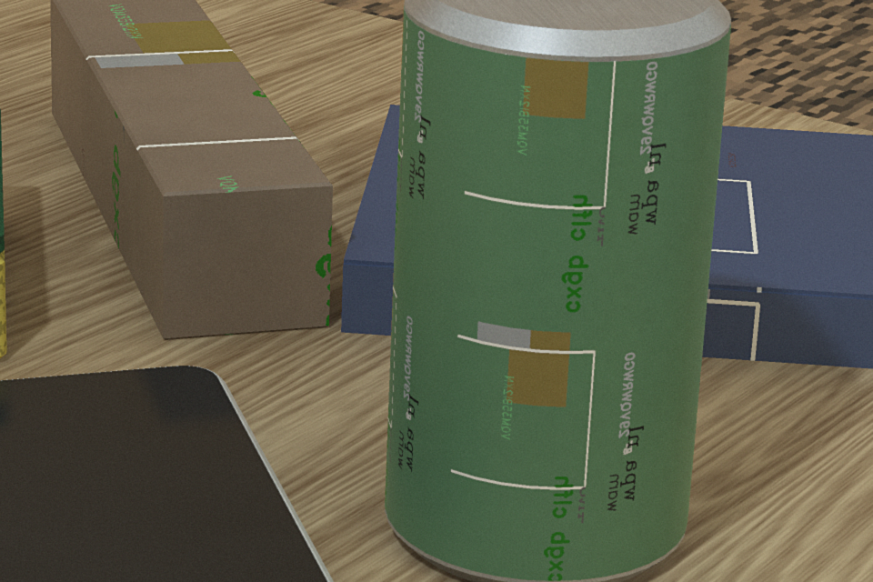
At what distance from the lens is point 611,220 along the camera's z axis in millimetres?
508

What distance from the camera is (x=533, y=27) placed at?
0.50 meters

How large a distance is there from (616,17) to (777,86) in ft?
7.88

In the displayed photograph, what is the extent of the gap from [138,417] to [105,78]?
0.16 metres

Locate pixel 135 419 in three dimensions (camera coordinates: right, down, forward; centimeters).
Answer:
(-6.9, 2.9, 59.3)

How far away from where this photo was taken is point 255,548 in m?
0.54

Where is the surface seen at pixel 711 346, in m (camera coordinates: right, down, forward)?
(0.070, 0.014, 0.659)

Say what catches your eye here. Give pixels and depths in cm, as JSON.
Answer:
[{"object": "can", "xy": [551, 281], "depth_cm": 51.2}]

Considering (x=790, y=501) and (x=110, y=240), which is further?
(x=110, y=240)

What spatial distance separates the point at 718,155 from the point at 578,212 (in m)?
0.04

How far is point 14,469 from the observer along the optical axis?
1.860 feet

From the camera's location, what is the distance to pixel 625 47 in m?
0.50

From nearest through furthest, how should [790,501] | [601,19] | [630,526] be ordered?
1. [601,19]
2. [630,526]
3. [790,501]

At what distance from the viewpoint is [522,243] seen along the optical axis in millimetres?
510

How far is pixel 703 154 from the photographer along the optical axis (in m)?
0.52

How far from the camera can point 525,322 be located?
1.692ft

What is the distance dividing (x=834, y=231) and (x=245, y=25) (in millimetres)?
292

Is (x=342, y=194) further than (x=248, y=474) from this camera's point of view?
Yes
